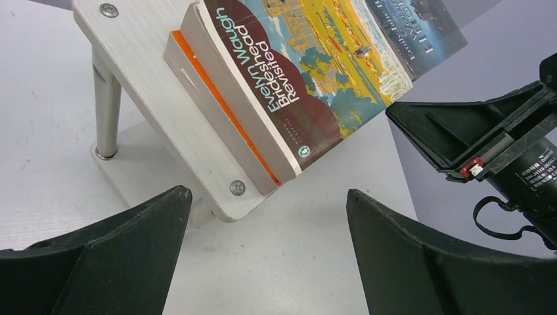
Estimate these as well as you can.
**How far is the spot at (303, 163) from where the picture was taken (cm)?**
Approximately 18.8 centimetres

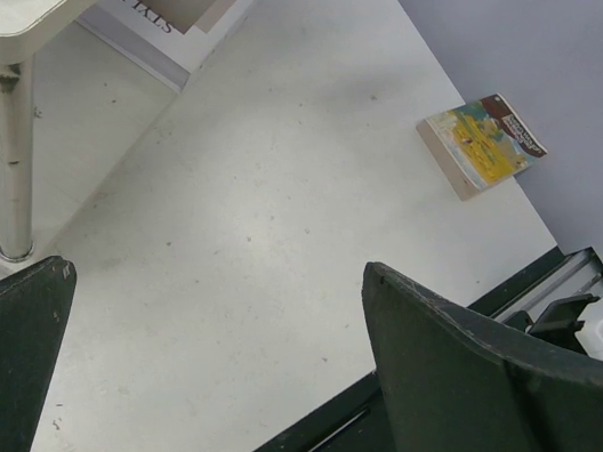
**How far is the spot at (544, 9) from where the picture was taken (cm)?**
Approximately 77.1 centimetres

